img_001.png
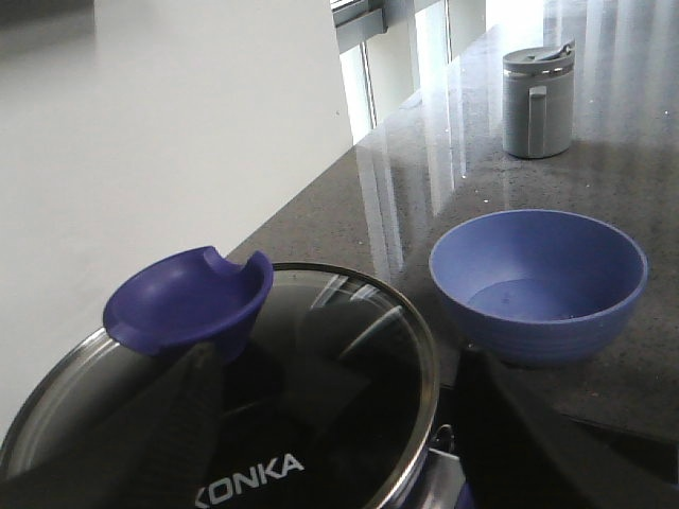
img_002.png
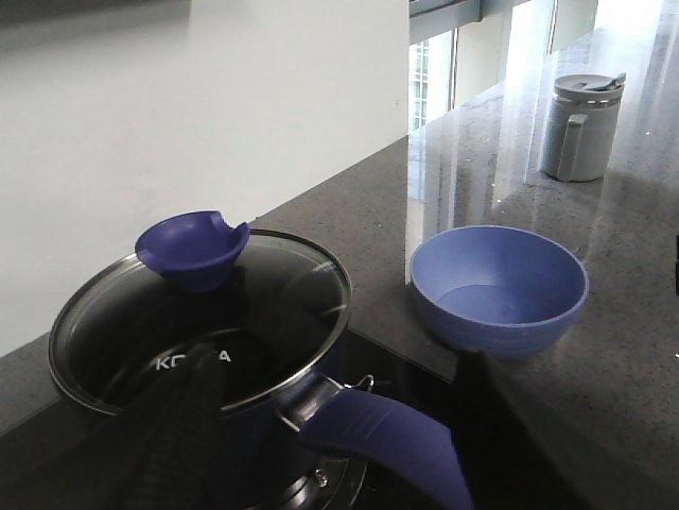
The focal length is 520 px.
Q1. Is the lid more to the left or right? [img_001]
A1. right

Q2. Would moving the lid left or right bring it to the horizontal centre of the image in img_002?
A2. right

